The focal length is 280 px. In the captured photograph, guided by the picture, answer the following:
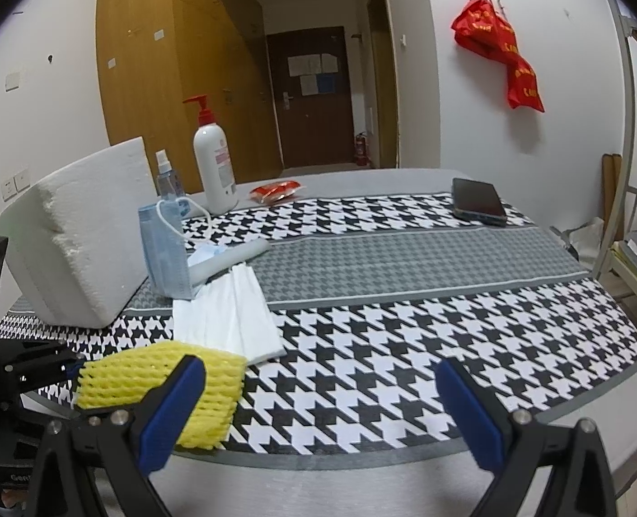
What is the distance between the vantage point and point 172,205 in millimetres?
216

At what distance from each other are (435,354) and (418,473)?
82 millimetres

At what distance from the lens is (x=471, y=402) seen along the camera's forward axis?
0.073m

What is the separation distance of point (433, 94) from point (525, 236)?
1189 millimetres

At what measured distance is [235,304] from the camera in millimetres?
222

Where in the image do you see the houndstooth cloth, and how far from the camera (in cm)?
(410, 355), 16.5 cm

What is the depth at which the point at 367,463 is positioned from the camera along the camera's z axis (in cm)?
10.9

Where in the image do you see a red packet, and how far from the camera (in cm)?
[277,190], 42.1 cm

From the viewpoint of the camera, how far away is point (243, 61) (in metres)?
2.094

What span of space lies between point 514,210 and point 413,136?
1449 millimetres

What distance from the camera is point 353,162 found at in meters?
3.760

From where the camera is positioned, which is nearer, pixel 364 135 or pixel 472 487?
pixel 472 487

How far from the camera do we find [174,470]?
4.18 inches

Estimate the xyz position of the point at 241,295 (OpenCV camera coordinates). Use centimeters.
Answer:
(-6.4, 3.1, 22.4)

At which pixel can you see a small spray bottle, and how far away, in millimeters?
(168, 179), 426 millimeters

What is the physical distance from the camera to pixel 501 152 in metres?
1.146

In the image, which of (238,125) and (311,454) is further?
(238,125)

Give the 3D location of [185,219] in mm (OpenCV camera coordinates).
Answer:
(-230, -71, 440)

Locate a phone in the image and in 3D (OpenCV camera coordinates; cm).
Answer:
(478, 202), at (22.5, -8.4, 34.0)

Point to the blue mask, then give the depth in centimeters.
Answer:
(164, 251), 22.2 centimeters

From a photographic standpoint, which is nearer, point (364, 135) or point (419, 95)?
point (419, 95)

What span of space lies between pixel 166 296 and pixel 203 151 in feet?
0.791

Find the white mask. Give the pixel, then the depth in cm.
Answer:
(225, 319), 20.9 cm
